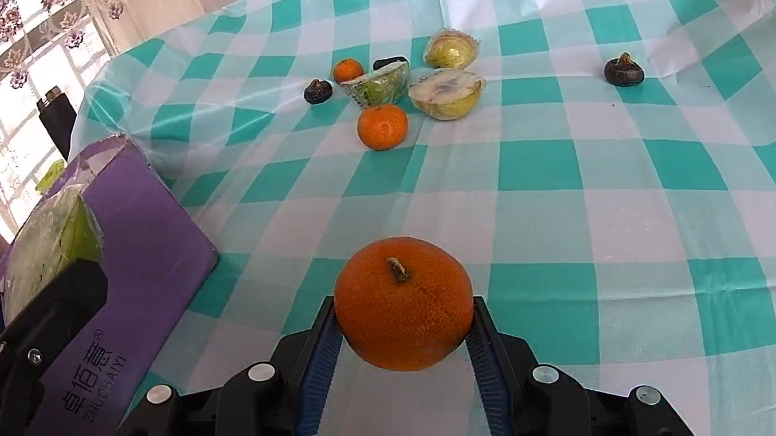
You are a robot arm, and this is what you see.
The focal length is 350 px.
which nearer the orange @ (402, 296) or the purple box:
The orange.
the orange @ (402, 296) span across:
4 centimetres.
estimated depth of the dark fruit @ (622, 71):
26 centimetres.
